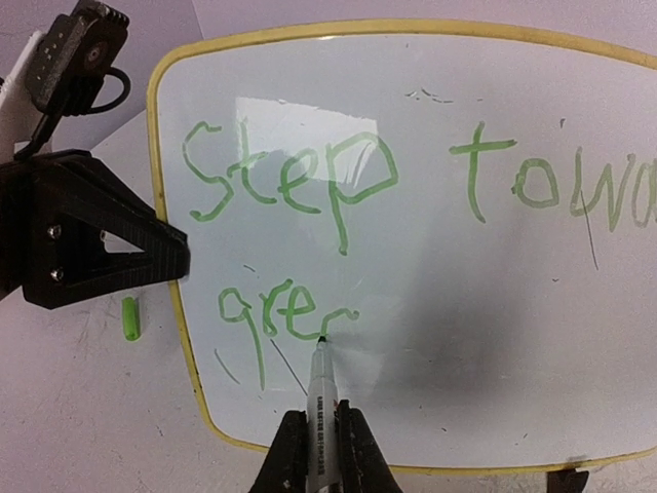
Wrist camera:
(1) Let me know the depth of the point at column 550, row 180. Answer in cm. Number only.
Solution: 10.6
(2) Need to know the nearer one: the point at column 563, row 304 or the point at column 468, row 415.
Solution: point at column 563, row 304
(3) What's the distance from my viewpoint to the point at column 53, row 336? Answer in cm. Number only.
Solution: 28.7
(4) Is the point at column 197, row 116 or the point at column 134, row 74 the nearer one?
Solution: point at column 197, row 116
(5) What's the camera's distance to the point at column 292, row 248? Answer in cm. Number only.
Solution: 13.7
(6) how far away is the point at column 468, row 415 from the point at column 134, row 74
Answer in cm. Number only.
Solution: 76.7
